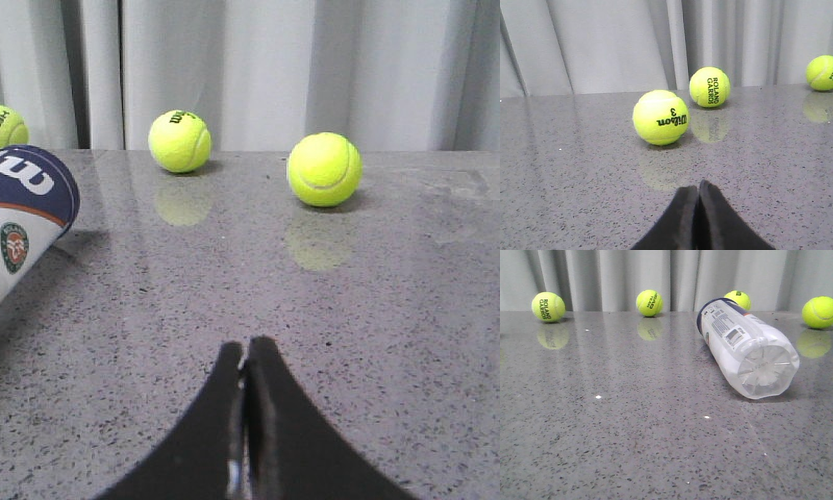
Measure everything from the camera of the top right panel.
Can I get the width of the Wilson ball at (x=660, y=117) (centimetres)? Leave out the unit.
6.7
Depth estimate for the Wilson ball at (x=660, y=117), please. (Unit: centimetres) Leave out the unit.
34.6
